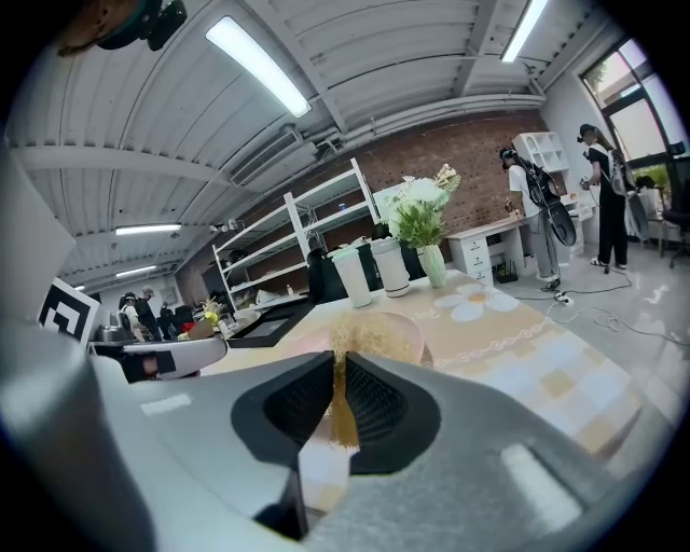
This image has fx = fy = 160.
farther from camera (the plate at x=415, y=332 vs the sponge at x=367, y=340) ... the plate
